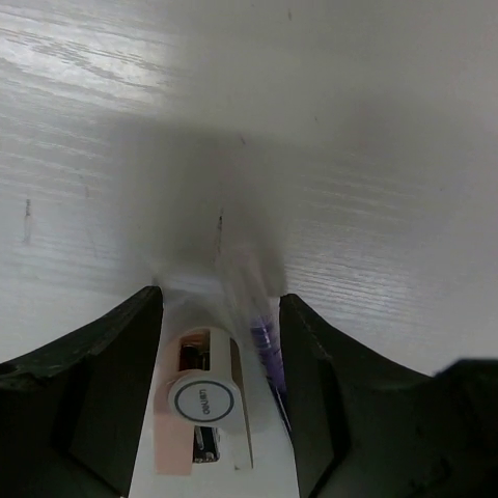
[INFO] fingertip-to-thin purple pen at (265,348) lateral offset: right 1.8 centimetres
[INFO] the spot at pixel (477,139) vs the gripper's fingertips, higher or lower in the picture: higher
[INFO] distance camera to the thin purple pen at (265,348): 16.3 centimetres
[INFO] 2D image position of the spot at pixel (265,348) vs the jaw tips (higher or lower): lower
